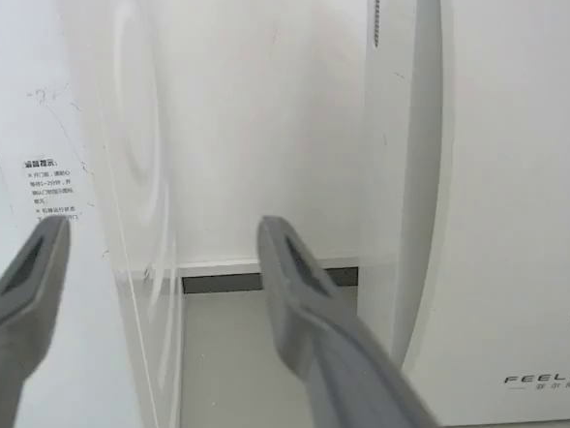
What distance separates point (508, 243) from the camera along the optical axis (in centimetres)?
55.9

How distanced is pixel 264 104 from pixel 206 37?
0.15 meters

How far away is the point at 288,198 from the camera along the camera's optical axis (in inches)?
35.41

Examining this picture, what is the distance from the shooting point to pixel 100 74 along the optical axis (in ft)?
1.08

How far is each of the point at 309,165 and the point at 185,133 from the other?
0.22 m

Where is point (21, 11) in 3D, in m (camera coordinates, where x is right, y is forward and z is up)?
(-0.149, 0.245, 0.119)

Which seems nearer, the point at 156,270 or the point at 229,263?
the point at 156,270

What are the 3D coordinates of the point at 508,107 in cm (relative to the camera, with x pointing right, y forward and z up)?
(19.5, 49.0, 9.6)

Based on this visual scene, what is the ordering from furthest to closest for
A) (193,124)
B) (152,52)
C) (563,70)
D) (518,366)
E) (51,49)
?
(193,124)
(152,52)
(518,366)
(563,70)
(51,49)

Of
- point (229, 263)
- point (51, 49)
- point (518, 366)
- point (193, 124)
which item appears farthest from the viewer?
point (229, 263)

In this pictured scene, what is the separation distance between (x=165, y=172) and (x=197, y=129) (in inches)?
3.92

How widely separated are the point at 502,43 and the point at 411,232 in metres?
0.22

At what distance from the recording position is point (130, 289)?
1.273ft

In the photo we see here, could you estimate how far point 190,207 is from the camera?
88.6 centimetres

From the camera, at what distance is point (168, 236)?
774mm

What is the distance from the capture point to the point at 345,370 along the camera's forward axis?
0.08 m

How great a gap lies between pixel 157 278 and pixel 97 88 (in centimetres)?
30.9

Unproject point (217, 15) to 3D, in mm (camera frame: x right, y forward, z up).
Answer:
(-104, 740, 310)

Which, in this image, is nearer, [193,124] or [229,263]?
[193,124]

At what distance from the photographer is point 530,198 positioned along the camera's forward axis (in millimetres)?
536

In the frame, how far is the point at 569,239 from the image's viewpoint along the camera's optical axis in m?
0.56

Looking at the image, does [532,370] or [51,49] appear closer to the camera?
[51,49]

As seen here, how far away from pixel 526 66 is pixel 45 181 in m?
0.42
